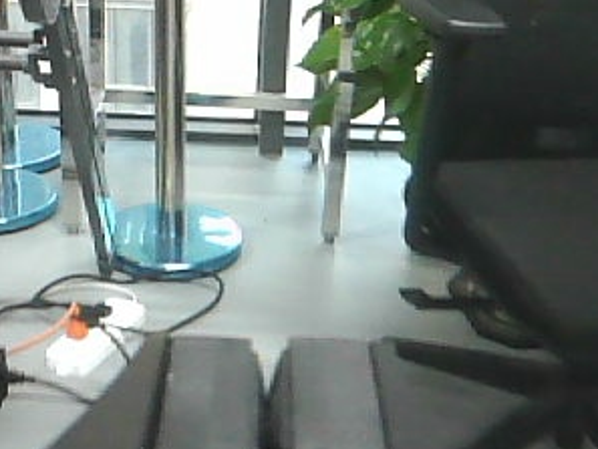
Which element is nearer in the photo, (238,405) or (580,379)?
(238,405)

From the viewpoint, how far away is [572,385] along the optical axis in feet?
4.710

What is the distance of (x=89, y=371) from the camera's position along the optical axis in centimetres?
163.1

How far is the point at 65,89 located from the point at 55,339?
0.480 meters

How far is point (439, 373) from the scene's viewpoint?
171.6 cm

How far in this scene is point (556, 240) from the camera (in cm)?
117.5

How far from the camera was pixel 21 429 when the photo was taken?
1511mm

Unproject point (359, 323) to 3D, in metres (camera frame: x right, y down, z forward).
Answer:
(0.112, 0.182, 1.855)

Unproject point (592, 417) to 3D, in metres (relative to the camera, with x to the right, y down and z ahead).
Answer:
(0.406, 0.267, 1.414)

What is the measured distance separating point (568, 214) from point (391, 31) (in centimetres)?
63.4

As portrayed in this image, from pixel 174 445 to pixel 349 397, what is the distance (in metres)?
0.019

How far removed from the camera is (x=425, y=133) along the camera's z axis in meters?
1.409

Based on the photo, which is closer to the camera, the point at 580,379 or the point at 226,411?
the point at 226,411

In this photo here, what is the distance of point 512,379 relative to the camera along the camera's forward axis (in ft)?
5.017

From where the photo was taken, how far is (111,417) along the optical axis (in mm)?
98

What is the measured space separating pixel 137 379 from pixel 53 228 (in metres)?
2.094

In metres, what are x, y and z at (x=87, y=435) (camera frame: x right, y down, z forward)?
(-0.020, 0.020, 0.095)

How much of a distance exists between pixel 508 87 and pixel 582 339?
0.551 m

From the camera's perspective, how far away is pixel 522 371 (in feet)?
4.988

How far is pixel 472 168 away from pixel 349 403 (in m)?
1.319
